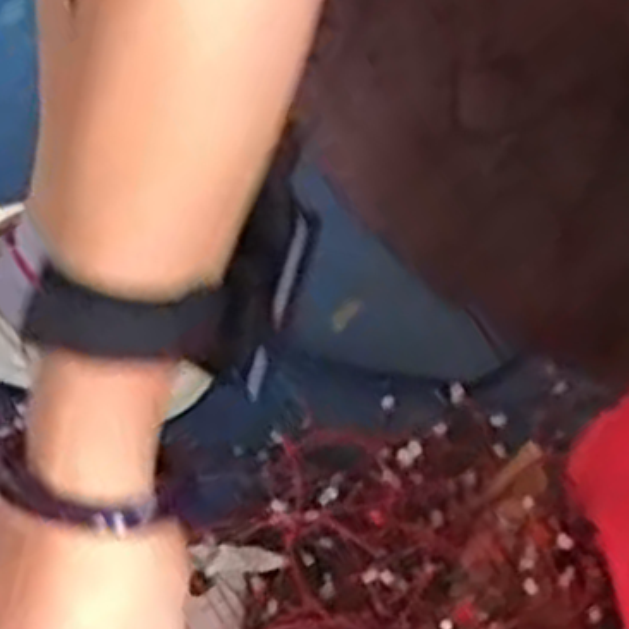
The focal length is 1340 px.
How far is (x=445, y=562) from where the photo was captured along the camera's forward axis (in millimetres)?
694

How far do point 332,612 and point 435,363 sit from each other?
177 mm

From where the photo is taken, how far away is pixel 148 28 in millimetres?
387

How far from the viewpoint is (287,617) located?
0.681 metres

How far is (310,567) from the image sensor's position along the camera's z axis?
2.320ft

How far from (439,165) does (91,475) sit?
20.6 cm

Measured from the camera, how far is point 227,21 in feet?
1.289

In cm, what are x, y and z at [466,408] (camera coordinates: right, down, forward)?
(8.9, 5.5, 78.3)

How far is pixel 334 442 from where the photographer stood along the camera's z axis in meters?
0.755

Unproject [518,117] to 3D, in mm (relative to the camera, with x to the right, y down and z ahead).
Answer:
(76, -74, 502)

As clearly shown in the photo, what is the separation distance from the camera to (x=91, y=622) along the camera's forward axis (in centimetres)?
45.6

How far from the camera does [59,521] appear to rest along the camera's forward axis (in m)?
0.440

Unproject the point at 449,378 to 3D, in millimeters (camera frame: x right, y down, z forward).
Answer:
(79, 38, 787)

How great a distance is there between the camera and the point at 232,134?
41.4 cm

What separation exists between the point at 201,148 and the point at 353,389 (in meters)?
0.378

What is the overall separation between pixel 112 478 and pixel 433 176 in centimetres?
20.2

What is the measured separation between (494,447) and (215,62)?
427mm

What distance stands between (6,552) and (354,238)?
1.261ft
